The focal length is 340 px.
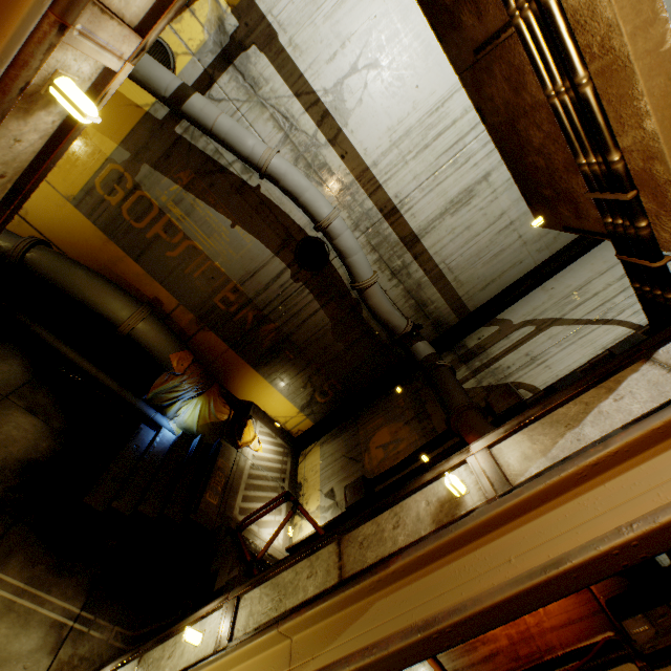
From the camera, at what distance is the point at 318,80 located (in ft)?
21.7

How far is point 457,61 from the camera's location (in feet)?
11.0

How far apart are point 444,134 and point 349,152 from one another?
79.6 inches

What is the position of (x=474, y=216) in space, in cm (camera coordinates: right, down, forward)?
(323, -277, 780)

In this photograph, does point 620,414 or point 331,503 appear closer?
point 620,414

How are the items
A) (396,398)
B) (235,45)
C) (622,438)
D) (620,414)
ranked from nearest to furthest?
(622,438) < (620,414) < (235,45) < (396,398)

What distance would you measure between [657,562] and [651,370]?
8.81ft

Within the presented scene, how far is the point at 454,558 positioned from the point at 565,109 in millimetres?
3359

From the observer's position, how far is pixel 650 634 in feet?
9.88

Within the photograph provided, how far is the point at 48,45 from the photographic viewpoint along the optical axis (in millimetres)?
1293

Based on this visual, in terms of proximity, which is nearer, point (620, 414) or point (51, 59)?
point (51, 59)

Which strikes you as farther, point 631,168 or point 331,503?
point 331,503

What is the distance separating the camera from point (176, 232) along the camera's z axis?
25.1 ft

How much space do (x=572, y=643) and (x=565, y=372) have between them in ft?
12.6

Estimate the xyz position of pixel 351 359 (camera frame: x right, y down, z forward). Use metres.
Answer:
(0.45, 0.65, 9.20)

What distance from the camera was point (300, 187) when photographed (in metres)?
6.28

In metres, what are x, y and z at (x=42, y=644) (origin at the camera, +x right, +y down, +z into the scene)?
(-3.83, 4.04, 4.39)

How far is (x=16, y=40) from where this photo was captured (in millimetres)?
1167

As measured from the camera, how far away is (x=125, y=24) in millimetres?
1504

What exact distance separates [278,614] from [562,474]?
2.74 meters

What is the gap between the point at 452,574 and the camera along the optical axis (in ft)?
7.48

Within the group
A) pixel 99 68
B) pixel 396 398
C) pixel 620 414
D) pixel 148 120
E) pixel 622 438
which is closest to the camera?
pixel 99 68

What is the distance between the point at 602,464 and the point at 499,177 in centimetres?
720
